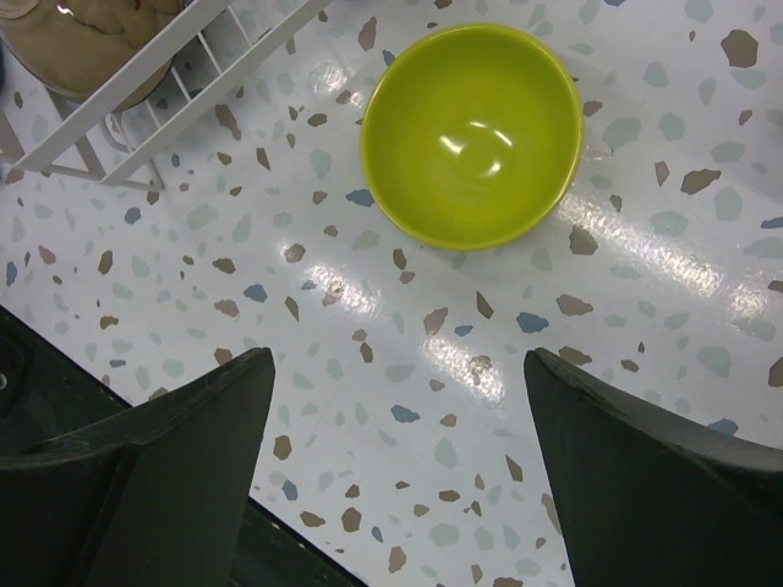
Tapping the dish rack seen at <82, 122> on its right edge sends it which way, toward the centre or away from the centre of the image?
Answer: away from the centre
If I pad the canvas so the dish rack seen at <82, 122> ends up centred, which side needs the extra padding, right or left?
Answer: left
